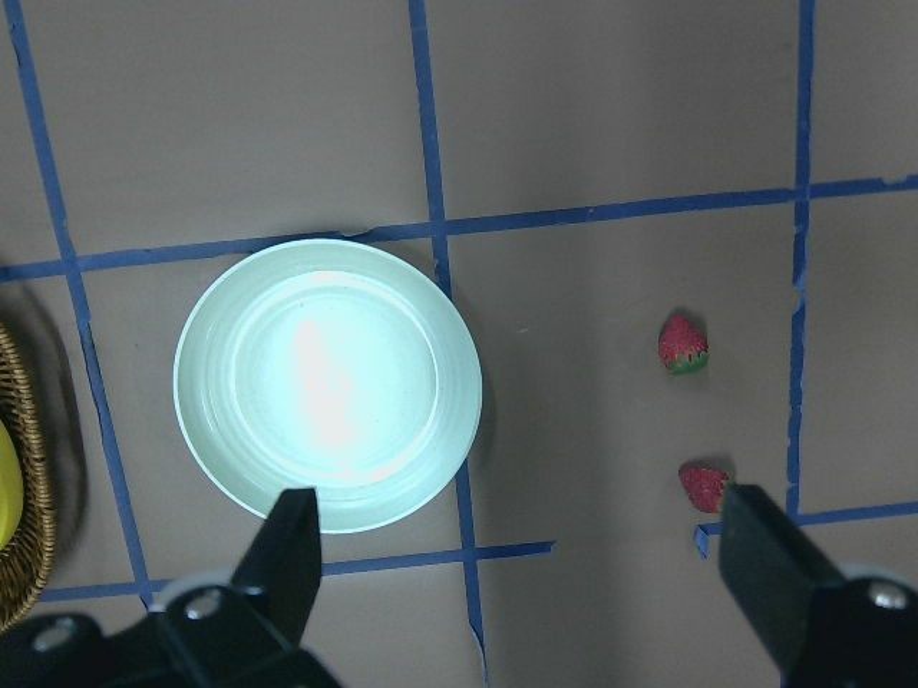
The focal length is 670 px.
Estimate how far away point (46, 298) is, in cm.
43.8
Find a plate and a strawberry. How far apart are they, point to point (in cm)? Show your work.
Plate: at (326, 373), depth: about 45.1 cm
Strawberry: at (683, 344), depth: about 43.8 cm
Offset in the image plane: about 23.7 cm
Depth offset = 45.1 - 43.8 = 1.3 cm
Straight-line distance = sqrt(offset in the image plane^2 + depth offset^2) = sqrt(23.7^2 + 1.3^2) = 23.7 cm
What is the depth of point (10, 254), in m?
0.431
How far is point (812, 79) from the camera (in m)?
0.423
